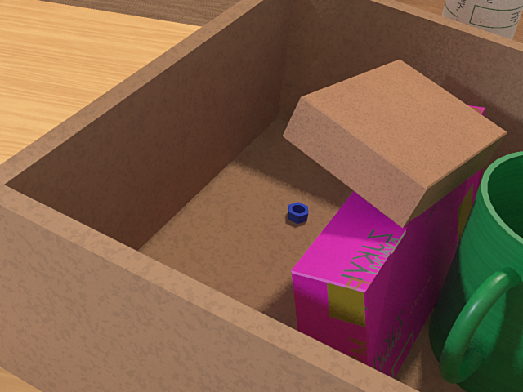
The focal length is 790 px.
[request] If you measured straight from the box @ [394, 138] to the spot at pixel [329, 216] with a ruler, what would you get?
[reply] 0.138 m.
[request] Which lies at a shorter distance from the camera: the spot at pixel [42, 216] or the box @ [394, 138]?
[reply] The spot at pixel [42, 216].
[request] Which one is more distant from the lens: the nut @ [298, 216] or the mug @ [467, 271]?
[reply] The nut.
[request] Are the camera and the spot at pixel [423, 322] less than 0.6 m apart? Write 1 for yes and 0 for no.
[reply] 1
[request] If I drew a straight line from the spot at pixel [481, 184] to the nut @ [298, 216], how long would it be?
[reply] 0.150 m.
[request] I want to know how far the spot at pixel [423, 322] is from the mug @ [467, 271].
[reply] 0.060 m.
